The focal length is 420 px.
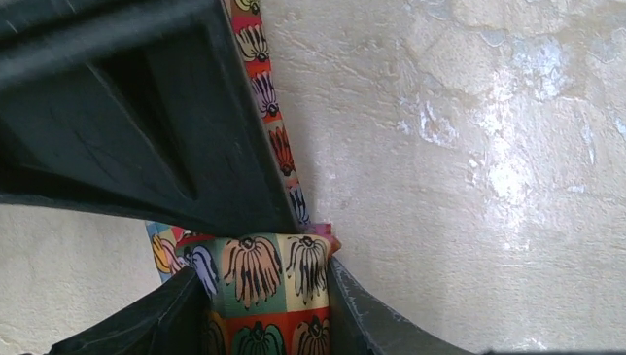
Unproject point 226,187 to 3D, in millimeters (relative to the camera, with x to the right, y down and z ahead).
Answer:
(-22, 2, 104)

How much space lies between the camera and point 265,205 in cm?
11.1

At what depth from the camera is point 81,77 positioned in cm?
7.9

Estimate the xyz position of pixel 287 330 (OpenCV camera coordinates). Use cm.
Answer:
(-0.7, 4.0, 10.9)

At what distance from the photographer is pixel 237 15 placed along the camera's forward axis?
0.167 m

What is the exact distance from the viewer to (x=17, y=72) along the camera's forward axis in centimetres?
6.8

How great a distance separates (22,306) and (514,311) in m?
0.196

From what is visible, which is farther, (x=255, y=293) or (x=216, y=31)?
(x=255, y=293)

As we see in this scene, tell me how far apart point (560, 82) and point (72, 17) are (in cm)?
15.8

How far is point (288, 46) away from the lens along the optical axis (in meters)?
0.172

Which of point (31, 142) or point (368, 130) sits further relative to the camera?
point (368, 130)

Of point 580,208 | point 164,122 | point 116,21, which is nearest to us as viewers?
point 116,21

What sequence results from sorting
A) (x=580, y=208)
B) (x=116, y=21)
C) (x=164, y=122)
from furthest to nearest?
1. (x=580, y=208)
2. (x=164, y=122)
3. (x=116, y=21)

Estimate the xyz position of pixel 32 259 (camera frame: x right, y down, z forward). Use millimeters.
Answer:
(-121, 35, 172)

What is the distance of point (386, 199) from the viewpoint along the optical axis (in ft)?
0.523

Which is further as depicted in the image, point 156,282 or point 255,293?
point 156,282

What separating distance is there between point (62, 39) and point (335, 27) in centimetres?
12.0

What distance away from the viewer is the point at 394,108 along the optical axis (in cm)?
16.4

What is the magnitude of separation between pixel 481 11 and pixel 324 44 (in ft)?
0.199

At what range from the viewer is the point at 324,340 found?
7.5 cm

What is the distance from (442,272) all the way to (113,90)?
0.407 feet

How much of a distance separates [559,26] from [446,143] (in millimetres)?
59

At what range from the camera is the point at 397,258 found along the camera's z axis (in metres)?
0.156
